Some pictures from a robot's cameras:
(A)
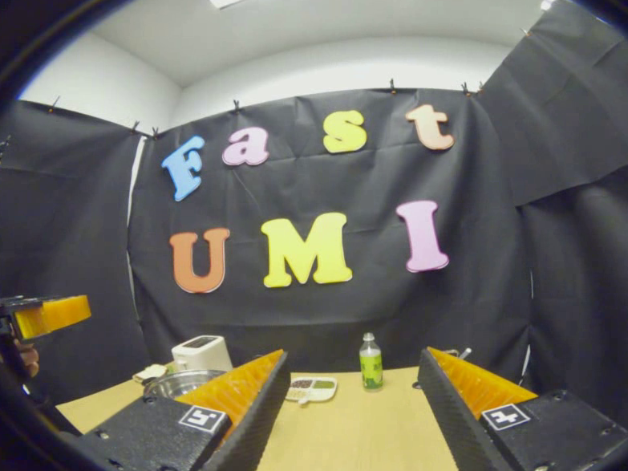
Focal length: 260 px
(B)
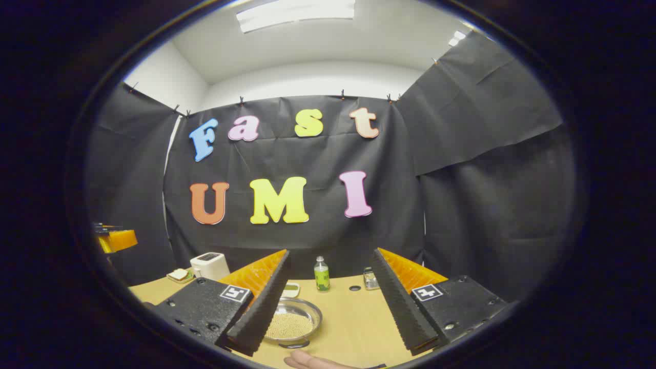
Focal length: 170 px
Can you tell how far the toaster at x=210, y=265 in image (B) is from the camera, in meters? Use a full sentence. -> The depth of the toaster at x=210, y=265 in image (B) is 0.521 m.
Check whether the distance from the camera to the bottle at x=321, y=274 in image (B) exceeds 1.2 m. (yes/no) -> no
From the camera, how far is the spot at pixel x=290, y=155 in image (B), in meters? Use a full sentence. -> The spot at pixel x=290, y=155 in image (B) has a depth from the camera of 1.032 m.
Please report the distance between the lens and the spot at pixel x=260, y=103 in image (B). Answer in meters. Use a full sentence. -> The spot at pixel x=260, y=103 in image (B) lies at roughly 1.052 m from the camera.
